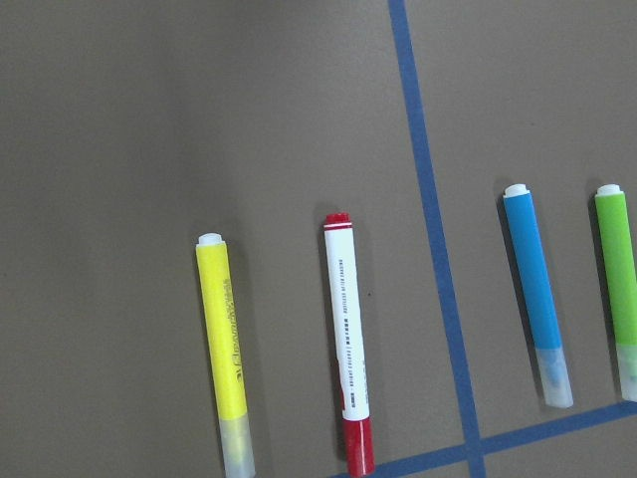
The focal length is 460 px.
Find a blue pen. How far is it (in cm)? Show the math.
Location: (519, 201)
Opposite edges: (514, 184), (561, 407)
Size in the image = sqrt((561 - 514)^2 + (407 - 184)^2) = 228 px
Physical size: about 13.6 cm
Depth = focal length * physical size / size in the image = 460 * 13.6 / 228 = 27.4 cm
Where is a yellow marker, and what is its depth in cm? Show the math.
Location: (211, 249)
Opposite edges: (210, 358), (239, 354)
Size in the image = sqrt((239 - 210)^2 + (358 - 354)^2) = 29 px
Physical size: about 1.5 cm
Depth = focal length * physical size / size in the image = 460 * 1.5 / 29 = 23.8 cm
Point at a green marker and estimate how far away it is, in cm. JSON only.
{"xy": [609, 198], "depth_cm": 27.8}
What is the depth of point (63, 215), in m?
0.243
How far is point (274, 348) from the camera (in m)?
0.260
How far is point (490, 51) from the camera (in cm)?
28.0
